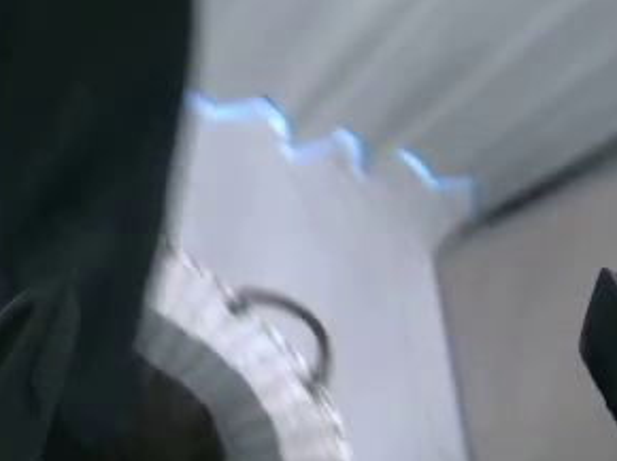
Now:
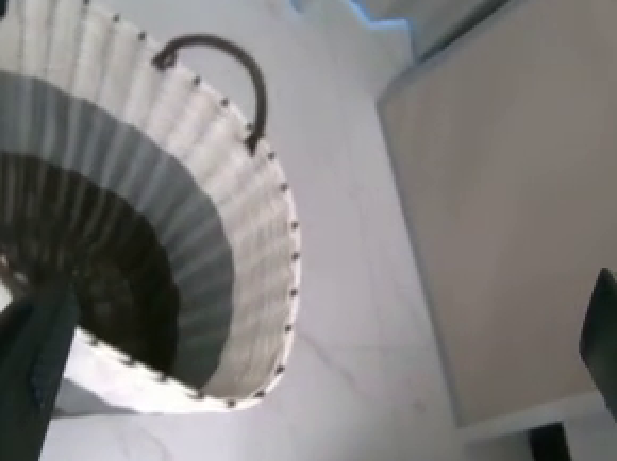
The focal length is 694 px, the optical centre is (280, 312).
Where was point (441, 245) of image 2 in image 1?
[488, 411]
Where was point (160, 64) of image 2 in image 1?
[233, 310]
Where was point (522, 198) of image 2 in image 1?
[571, 382]
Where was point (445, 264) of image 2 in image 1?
[491, 431]
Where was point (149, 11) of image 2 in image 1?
[224, 174]
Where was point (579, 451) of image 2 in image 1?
out of view
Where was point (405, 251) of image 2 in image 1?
[451, 412]
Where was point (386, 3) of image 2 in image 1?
[449, 160]
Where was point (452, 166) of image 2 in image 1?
[503, 335]
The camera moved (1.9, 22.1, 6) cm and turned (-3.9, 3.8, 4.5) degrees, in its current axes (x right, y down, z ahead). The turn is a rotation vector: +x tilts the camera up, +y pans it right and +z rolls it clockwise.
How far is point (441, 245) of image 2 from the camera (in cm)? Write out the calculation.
In image 1: (488, 411)
Lens distortion: small
Corrected for the turn = (488, 411) rotated by (3.9, -3.8, -4.5) degrees = (443, 348)
Parallax in y = 348 − 245 = 103 px
Pixels from centre = 348 − 312 = 36 px
Depth = (focal length × move down − pixels from centre × move ahead) ÷ parallax = (694 × 22.1 − 36 × 6) ÷ 103 = (15337.4 − 216) ÷ 103 = 15121.4 ÷ 103 = 146.8 cm
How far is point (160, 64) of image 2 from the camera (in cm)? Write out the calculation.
In image 1: (233, 310)
Lens distortion: small
Corrected for the turn = (233, 310) rotated by (3.9, -3.8, -4.5) degrees = (184, 268)
Parallax in y = 268 − 64 = 204 px
Pixels from centre = 268 − 312 = -44 px
Depth = (focal length × move down − pixels from centre × move ahead) ÷ parallax = (694 × 22.1 − (-44) × 6) ÷ 204 = (15337.4 − (-264)) ÷ 204 = 15601.4 ÷ 204 = 76.5 cm
